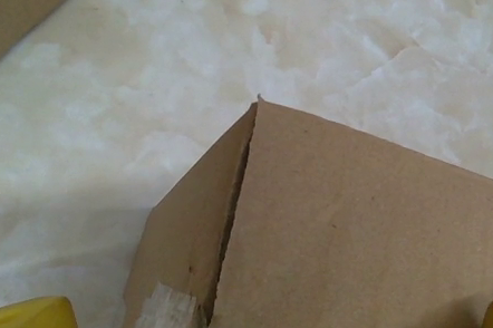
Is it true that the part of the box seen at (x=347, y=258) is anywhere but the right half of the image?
no
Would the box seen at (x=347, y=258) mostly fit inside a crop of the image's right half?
yes
